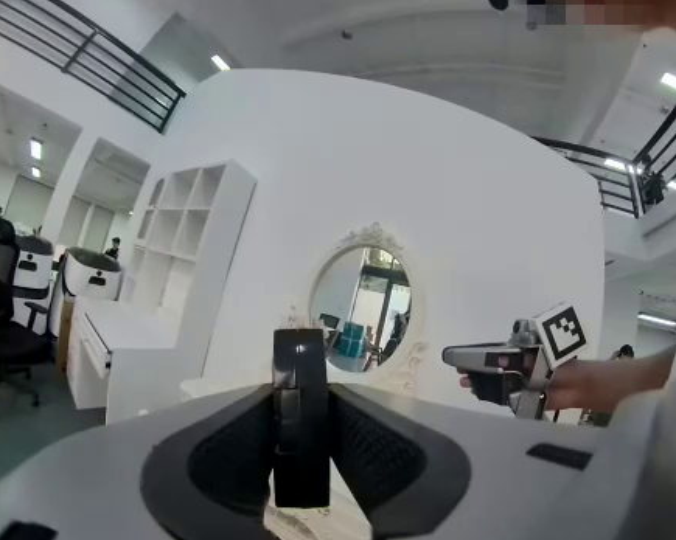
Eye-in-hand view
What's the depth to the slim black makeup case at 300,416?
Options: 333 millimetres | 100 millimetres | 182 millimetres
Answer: 100 millimetres
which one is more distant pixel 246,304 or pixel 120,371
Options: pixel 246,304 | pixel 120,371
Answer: pixel 246,304
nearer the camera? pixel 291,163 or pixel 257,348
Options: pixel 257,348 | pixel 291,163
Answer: pixel 257,348
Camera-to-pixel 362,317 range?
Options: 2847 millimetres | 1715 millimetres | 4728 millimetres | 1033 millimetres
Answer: 1033 millimetres
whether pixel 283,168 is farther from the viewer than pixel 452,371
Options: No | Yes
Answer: Yes
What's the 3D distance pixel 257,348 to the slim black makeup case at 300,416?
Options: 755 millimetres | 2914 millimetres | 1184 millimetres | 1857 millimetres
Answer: 1184 millimetres
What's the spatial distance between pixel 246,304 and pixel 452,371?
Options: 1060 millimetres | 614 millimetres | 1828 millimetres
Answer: 1060 millimetres
